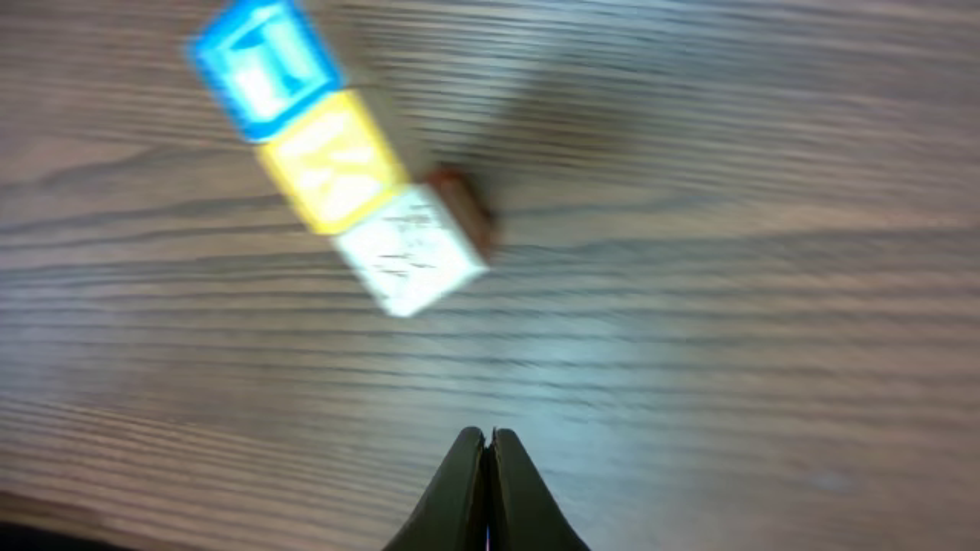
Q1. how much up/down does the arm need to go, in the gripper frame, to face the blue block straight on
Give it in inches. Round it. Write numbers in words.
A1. up: three inches

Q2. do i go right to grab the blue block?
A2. no

